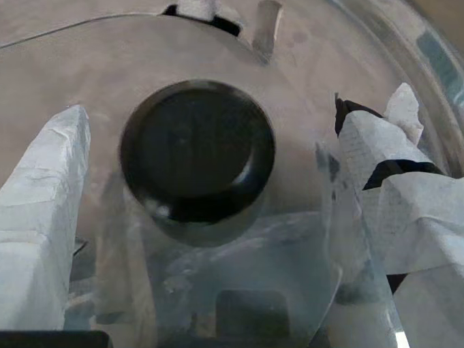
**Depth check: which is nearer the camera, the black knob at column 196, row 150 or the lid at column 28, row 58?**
the black knob

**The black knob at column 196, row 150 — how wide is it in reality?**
4.2 cm

